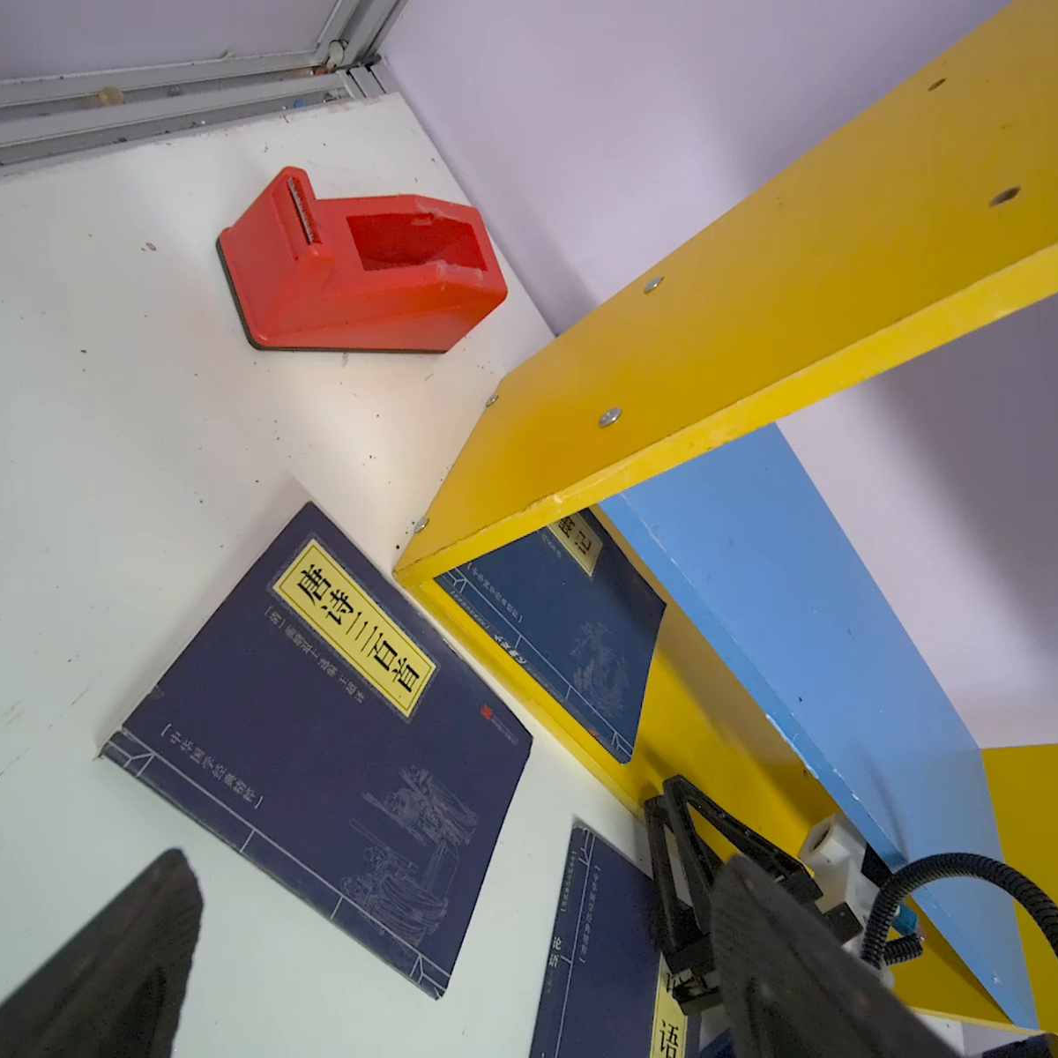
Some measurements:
Can the hand, opened 8.6 cm, get around the dark navy book seen at column 317, row 733? Format: JSON
Answer: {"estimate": false}
How far apart are the red tape dispenser seen at column 347, row 273 and the dark navy book seen at column 317, row 733 in real space, point to point (cm)? Format: JSON
Answer: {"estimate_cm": 21.6}
What's the span of the red tape dispenser along its longest direction (cm)? Format: JSON
Answer: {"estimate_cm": 16.1}
Please tell me the depth of the red tape dispenser as seen from the camera. In cm, please. Format: JSON
Answer: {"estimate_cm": 30.6}
